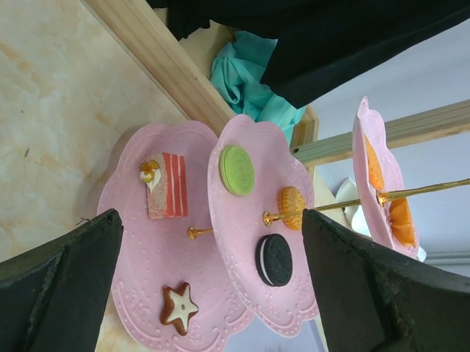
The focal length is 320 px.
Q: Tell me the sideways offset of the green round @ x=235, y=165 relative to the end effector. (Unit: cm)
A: 2.0 right
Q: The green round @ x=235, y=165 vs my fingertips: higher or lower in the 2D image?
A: Higher.
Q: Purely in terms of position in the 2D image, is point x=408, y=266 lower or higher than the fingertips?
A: Lower.
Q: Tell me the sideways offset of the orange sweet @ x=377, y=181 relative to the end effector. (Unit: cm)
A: 11.4 right
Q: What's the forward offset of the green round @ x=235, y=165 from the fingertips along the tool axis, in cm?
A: 10.1
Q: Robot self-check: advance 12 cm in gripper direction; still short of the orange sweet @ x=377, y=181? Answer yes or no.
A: No.
